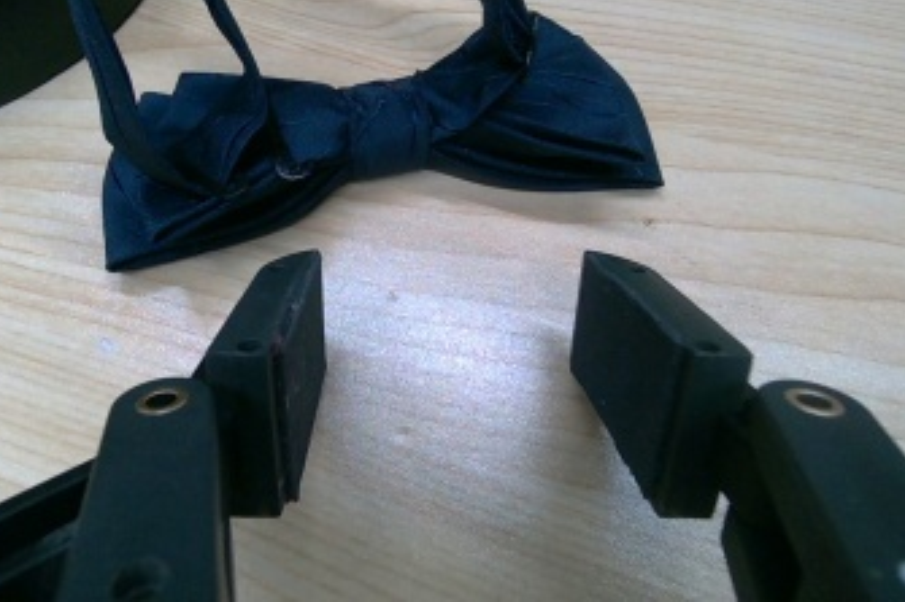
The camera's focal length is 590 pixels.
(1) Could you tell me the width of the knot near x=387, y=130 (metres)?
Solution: Around 0.016 metres
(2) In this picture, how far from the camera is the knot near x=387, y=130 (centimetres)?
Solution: Around 11.9 centimetres
